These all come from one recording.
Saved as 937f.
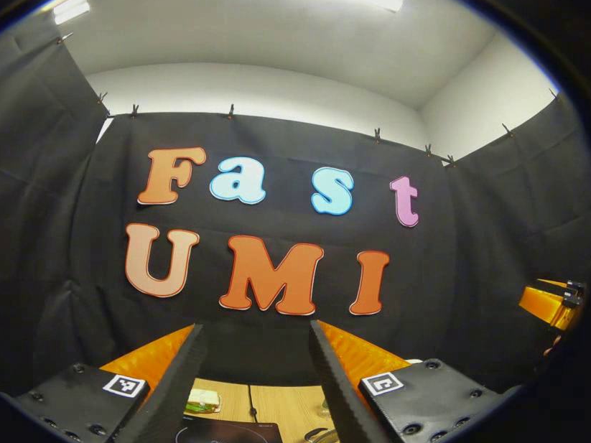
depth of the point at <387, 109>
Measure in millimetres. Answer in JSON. {"estimate_mm": 2131}
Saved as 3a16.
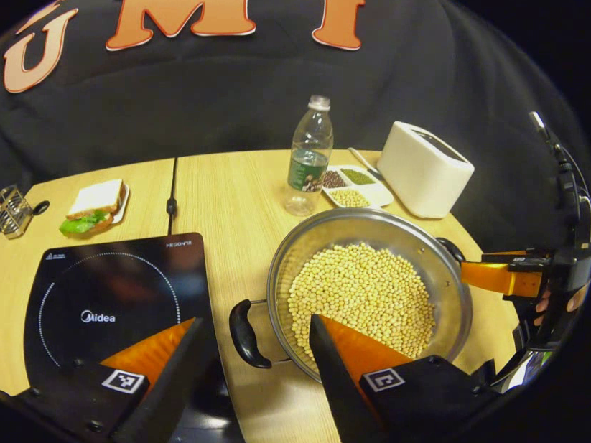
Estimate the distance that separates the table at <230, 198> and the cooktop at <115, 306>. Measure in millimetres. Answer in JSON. {"estimate_mm": 303}
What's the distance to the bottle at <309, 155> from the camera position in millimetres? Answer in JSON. {"estimate_mm": 328}
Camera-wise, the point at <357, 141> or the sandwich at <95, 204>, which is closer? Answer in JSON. {"estimate": "sandwich at <95, 204>"}
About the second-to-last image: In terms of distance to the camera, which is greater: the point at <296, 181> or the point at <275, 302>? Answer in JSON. {"estimate": "point at <296, 181>"}
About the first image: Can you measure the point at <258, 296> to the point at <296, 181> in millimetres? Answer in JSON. {"estimate_mm": 522}
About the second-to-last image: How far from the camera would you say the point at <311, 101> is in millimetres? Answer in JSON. {"estimate_mm": 1958}
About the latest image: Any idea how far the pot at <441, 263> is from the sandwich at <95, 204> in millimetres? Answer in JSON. {"estimate_mm": 572}
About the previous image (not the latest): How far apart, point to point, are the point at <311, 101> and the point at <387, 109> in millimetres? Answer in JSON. {"estimate_mm": 920}
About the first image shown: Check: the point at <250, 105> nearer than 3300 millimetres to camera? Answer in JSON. {"estimate": true}
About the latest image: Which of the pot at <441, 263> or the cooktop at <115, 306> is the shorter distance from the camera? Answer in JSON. {"estimate": "cooktop"}
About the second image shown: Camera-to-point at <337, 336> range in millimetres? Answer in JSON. {"estimate_mm": 118}
